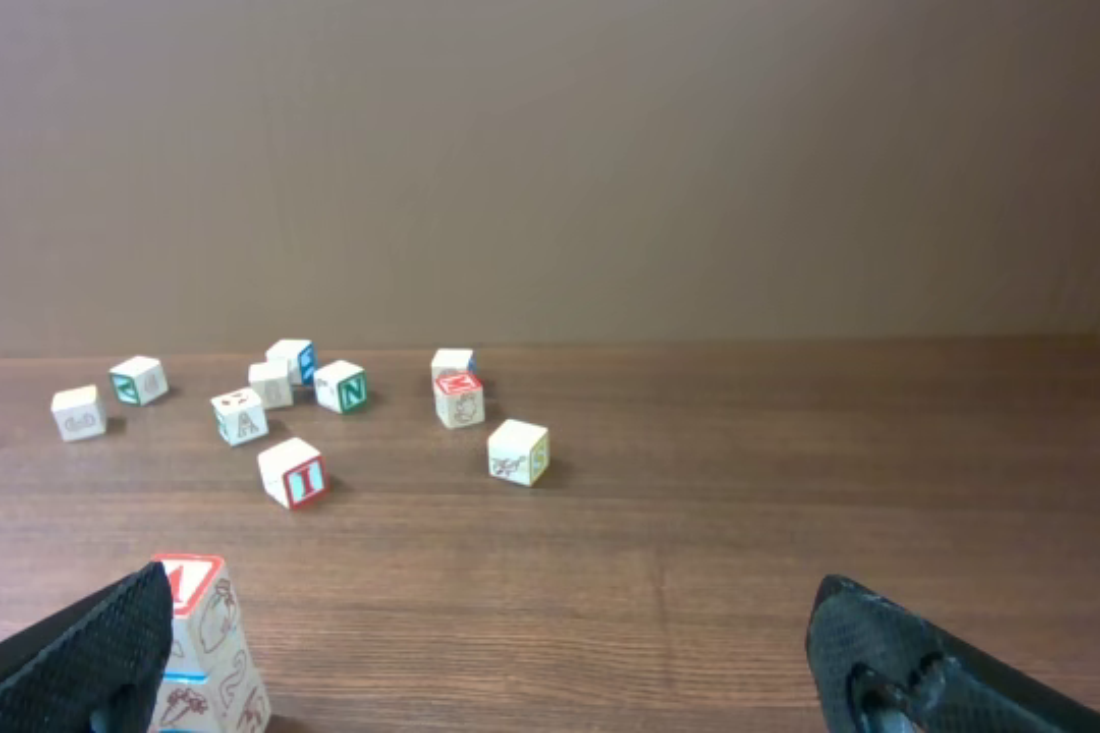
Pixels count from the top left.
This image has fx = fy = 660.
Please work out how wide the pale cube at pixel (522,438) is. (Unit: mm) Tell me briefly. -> Around 41 millimetres, I'd say.
